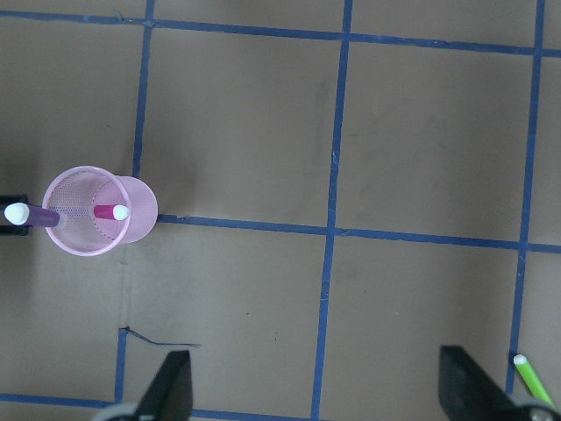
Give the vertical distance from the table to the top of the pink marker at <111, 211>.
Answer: 114 millimeters.
